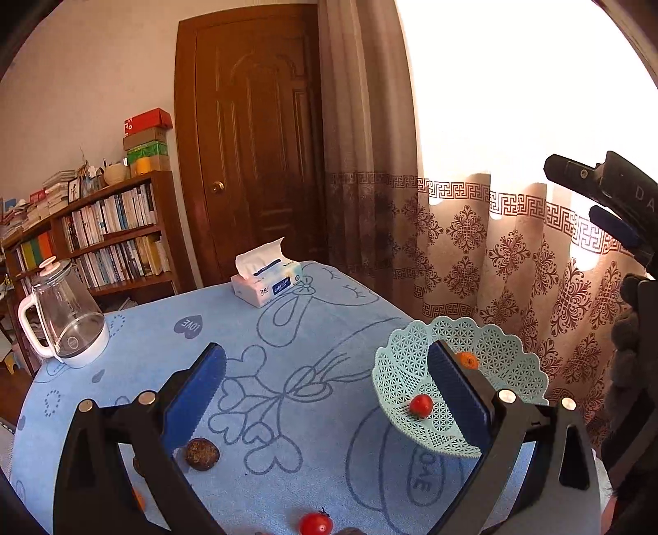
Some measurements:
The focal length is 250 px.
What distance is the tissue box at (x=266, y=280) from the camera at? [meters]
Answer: It's 0.48 m away.
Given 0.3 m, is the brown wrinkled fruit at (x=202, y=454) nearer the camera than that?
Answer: Yes.
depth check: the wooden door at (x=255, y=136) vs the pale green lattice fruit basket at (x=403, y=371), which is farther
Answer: The wooden door is the more distant one.
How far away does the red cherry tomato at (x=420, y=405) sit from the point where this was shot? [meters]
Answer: The red cherry tomato at (x=420, y=405) sits about 0.23 m away.
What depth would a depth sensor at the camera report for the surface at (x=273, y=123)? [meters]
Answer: 1.17 m.
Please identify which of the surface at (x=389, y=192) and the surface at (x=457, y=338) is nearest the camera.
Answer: The nearer one is the surface at (x=457, y=338).
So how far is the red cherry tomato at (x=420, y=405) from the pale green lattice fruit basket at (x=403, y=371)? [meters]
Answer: Estimated: 0.06 m.
